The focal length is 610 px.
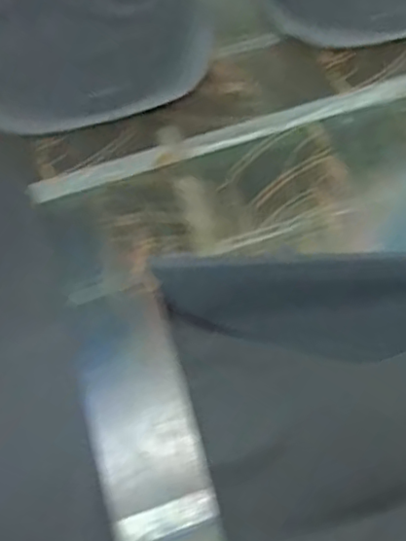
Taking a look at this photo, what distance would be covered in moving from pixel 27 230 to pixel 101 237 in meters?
0.118

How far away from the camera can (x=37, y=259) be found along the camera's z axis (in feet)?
3.168

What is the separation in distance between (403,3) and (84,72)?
0.638 metres

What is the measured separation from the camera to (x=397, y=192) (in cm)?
91.4

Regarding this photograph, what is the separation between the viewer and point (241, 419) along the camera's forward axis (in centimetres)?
78.3

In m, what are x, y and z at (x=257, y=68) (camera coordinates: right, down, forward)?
(0.100, -0.337, 1.091)

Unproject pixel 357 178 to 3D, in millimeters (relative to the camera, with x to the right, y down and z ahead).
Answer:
(239, -138, 935)

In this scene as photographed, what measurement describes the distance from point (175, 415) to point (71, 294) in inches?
9.89

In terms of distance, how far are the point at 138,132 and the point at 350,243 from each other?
39.6cm

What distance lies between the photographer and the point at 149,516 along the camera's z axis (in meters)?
0.727

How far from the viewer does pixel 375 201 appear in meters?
0.912

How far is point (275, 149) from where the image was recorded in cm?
99.0

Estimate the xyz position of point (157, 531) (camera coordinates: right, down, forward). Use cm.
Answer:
(-5.4, 31.3, 71.7)

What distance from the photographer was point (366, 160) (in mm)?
949

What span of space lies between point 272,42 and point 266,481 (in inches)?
29.70

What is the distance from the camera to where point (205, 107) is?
1.076m

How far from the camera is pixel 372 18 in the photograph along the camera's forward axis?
4.052 ft
